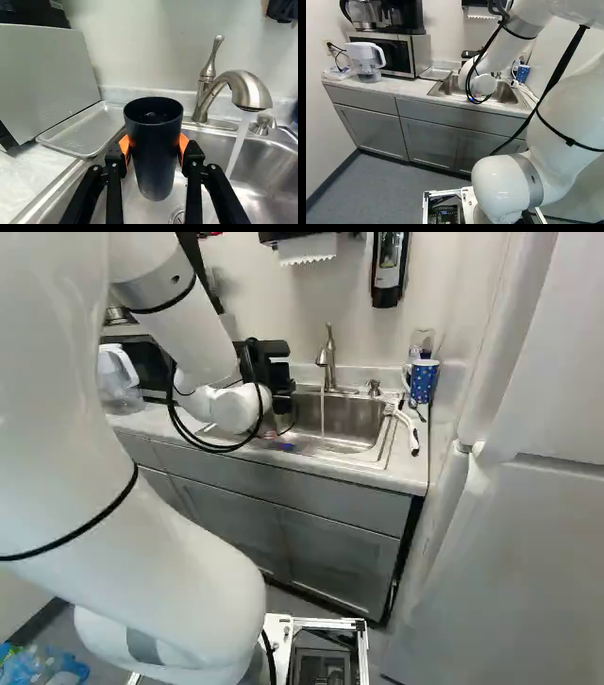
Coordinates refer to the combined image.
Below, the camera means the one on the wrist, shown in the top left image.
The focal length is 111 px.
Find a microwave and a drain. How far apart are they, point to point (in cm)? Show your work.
Microwave: at (46, 79), depth: about 33.9 cm
Drain: at (176, 215), depth: about 35.8 cm
Offset in the image plane: about 60.1 cm
Depth offset = 35.8 - 33.9 = 1.9 cm
Total distance = sqrt(offset in the image plane^2 + depth offset^2) = sqrt(60.1^2 + 1.9^2) = 60.1 cm
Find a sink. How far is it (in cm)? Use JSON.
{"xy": [211, 144], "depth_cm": 39.2}
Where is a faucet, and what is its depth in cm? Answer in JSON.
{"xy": [251, 93], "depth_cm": 16.5}
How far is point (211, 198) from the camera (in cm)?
11.1
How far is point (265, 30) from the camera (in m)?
0.326
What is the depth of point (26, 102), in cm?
29.9
